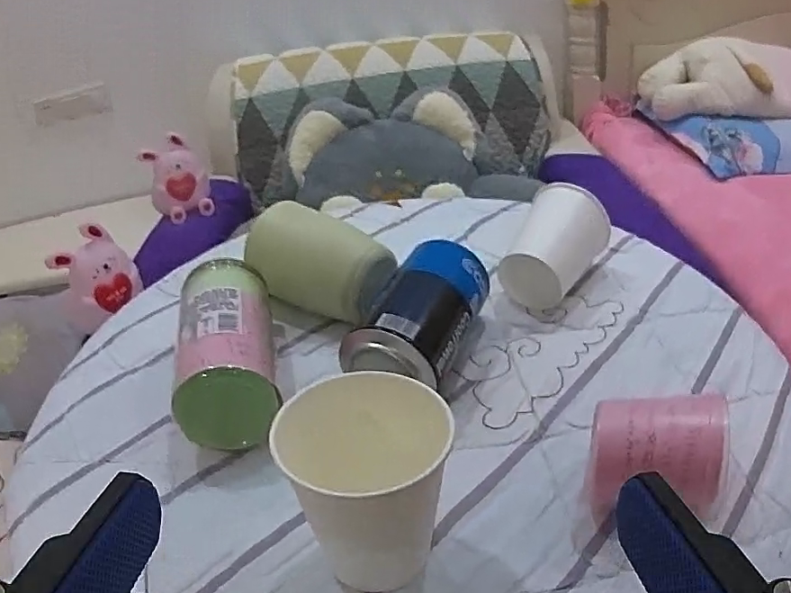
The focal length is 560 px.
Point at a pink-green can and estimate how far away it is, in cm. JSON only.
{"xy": [227, 357], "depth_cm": 30.4}
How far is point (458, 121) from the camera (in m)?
1.030
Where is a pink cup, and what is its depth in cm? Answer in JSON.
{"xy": [658, 449], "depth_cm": 23.2}
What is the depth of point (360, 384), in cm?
25.0
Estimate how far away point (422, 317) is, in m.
0.330
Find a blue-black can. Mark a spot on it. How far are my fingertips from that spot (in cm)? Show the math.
Where the fingertips would meet: at (383, 462), depth ≈ 13.1 cm
Blue-black can: at (424, 315), depth ≈ 33.0 cm
Ahead = object depth − fingertip depth = 33.0 − 13.1 = 19.9 cm
Right of the fingertips ≈ 2.4 cm
Down from the fingertips ≈ -3.6 cm
Total distance = √(ahead² + right² + down²) = √(19.9² + 2.4² + (-3.6)²) = 20.4 cm
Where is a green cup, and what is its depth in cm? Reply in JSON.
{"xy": [315, 261], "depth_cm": 40.6}
